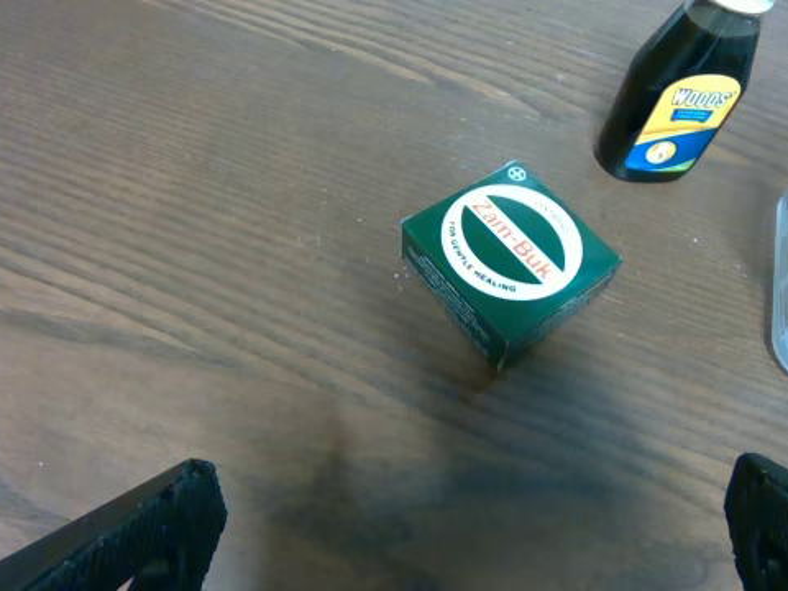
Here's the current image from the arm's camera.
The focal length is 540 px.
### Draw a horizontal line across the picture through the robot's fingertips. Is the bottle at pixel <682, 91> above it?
yes

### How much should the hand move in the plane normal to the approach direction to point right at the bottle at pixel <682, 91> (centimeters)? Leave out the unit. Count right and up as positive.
[9, 5]

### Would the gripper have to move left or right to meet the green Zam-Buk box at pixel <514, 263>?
right

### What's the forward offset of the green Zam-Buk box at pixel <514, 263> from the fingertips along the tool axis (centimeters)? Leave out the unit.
12

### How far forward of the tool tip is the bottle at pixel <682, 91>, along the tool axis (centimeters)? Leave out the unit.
17

